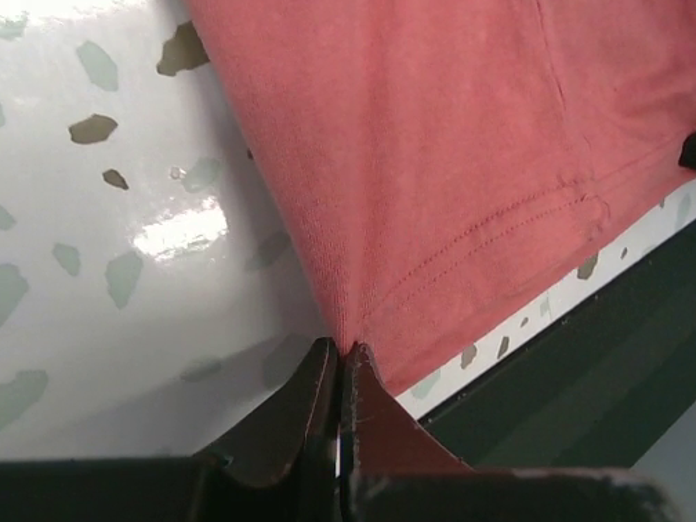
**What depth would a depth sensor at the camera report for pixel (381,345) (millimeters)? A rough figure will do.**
172 millimetres

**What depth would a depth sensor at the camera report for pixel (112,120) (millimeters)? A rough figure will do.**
130 millimetres

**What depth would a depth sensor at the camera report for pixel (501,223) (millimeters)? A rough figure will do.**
193 millimetres

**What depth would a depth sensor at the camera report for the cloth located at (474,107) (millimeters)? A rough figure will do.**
182 millimetres

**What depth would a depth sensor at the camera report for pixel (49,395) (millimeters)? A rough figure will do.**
133 millimetres

